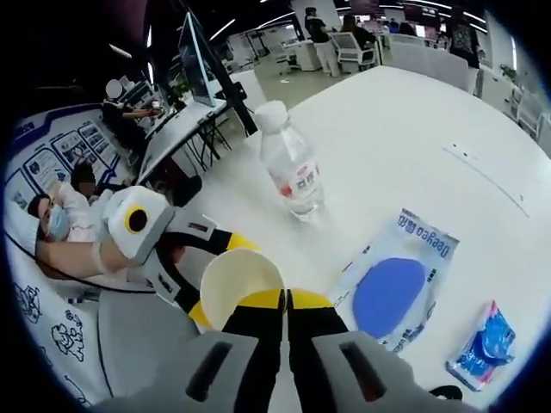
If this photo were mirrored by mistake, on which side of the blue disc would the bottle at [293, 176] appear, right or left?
right
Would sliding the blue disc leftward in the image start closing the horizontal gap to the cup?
yes
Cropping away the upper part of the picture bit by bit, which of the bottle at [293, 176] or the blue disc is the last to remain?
the blue disc
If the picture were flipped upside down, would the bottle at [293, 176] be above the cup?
no
